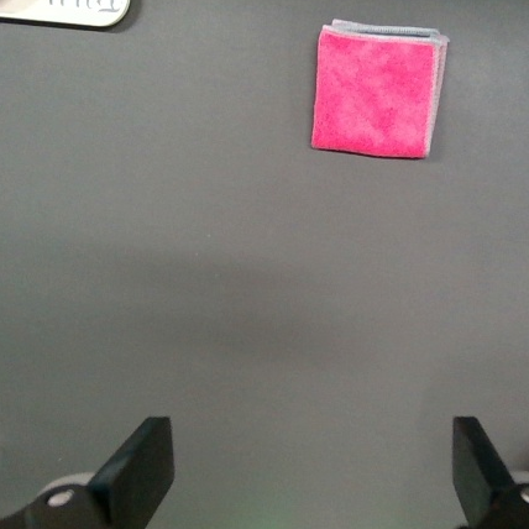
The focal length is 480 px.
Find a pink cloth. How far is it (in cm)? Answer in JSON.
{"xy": [378, 72], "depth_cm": 46.7}
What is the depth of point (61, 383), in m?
0.60
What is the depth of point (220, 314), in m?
0.56
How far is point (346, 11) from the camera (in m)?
0.47
